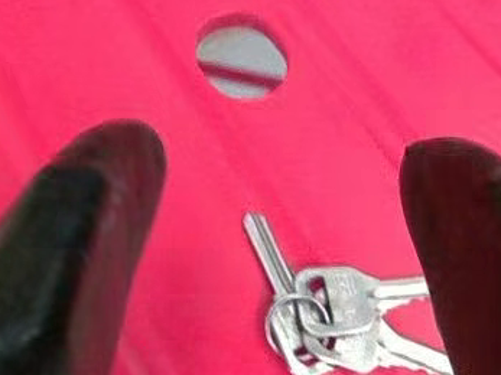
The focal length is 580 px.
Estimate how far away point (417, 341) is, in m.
0.151
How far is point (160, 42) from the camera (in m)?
0.187
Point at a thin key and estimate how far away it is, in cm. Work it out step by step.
Pixel: (358, 297)
Endpoints: (359, 271), (366, 331)
Size in the image = √((366 - 359)² + (331 - 271)²) = 60 px
True size ≈ 1.5 cm
Depth = focal length · true size / size in the image = 580 · 1.5 / 60 = 14.5 cm
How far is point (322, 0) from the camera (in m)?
0.196
